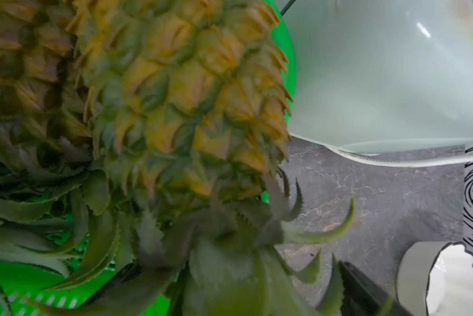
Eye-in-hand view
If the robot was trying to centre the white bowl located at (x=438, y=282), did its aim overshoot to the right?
no
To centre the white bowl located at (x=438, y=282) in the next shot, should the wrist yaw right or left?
right
